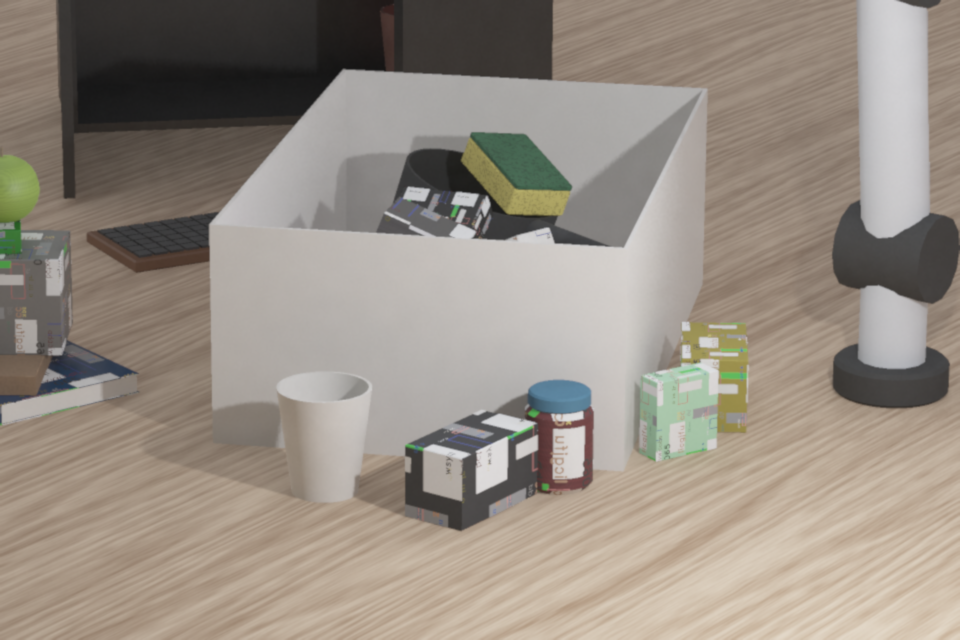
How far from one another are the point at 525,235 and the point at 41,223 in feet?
2.715

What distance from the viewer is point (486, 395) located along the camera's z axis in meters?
3.701

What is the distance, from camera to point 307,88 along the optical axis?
16.407 ft

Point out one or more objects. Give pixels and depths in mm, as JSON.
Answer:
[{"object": "box", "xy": [678, 412], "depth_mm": 3722}]

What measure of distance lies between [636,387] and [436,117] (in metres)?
0.605

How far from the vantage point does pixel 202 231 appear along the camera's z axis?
14.362 feet

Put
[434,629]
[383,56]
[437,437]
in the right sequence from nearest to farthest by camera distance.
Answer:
[434,629] < [437,437] < [383,56]

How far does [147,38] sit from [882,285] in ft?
4.748

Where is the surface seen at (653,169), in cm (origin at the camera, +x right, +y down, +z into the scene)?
(18.8, -16.3, 422.7)

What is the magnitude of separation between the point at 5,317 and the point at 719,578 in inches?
33.01

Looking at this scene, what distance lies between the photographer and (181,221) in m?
4.414

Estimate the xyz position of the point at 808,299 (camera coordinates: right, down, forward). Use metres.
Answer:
(0.354, -0.022, 4.211)

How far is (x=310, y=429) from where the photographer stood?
3.584 m

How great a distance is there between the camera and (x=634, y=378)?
12.264 feet

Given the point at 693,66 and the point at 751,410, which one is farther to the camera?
the point at 693,66

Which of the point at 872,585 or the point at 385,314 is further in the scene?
the point at 385,314

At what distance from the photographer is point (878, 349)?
3882 mm

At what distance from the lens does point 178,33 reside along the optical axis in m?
5.007
